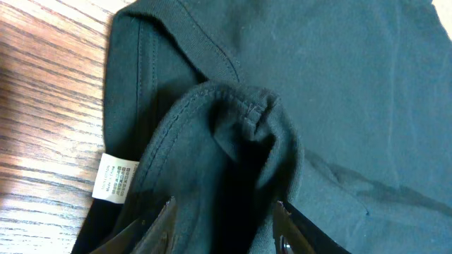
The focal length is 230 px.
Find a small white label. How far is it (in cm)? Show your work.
Location: (116, 168)
Edge pixels: (109, 200), (120, 158)
Apparent size = √((120 − 109)² + (200 − 158)²) = 43 px
Real size ≈ 2.4 cm
Depth = focal length × real size ÷ apparent size = 230 × 2.4 ÷ 43 = 12.8 cm
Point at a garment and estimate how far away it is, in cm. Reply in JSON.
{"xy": [313, 124], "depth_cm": 19.3}
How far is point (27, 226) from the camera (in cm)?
12.2
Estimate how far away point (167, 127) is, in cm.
10.3
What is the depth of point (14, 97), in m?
0.114
